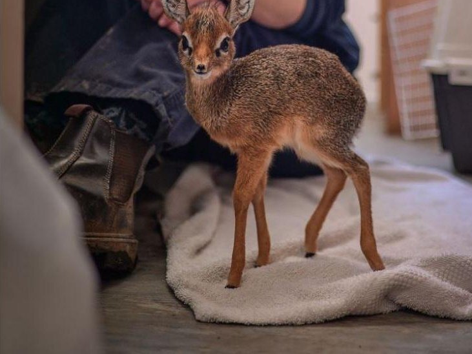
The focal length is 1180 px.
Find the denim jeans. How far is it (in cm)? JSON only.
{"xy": [150, 88], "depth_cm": 123.3}
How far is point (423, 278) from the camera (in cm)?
106.8
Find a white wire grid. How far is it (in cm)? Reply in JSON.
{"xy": [410, 69], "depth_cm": 211.0}
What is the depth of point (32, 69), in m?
1.371
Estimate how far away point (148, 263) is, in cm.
120.6
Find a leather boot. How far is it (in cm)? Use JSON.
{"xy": [102, 183], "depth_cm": 115.9}
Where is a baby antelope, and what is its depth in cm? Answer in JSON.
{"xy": [272, 115], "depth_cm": 110.0}
